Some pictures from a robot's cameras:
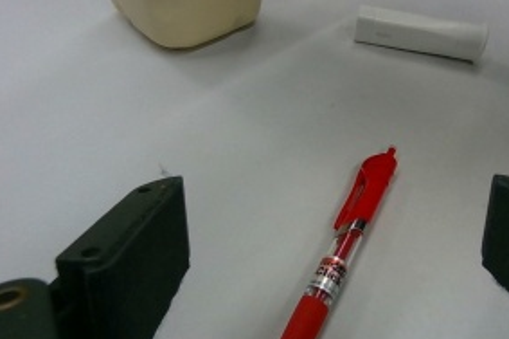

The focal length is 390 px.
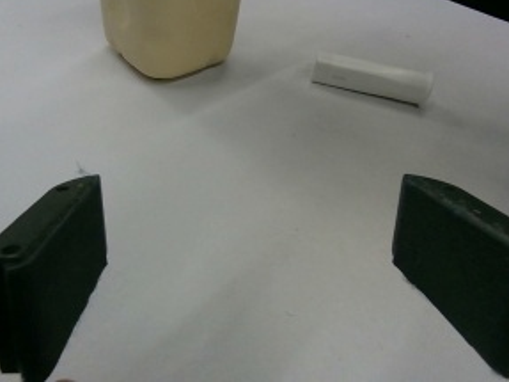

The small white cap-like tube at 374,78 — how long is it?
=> 88 mm.
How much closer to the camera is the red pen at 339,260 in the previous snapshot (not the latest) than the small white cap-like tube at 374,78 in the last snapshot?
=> 137 mm.
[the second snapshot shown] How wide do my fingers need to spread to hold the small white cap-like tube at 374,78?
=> 26 mm.
